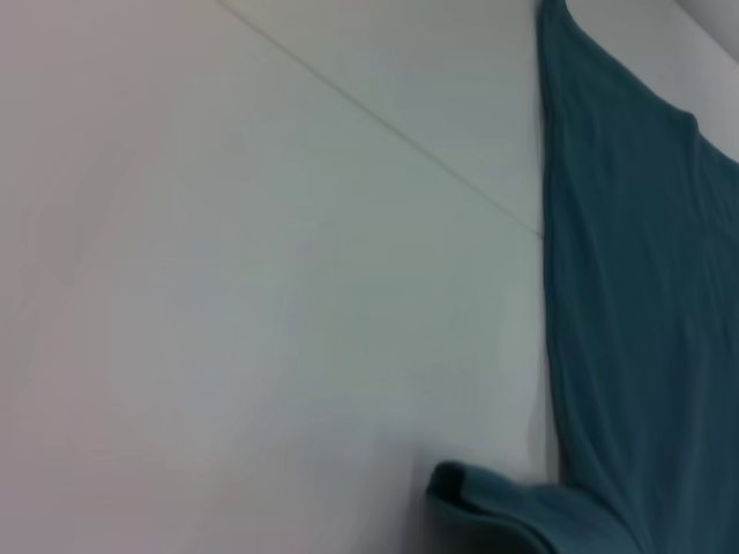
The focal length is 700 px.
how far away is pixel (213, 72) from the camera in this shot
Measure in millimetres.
296 millimetres

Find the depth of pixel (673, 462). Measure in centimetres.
36.2 centimetres

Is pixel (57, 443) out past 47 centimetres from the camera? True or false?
false

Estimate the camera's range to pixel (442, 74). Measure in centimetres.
41.7 centimetres

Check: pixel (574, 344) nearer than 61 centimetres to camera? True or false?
true

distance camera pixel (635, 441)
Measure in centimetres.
35.1 centimetres

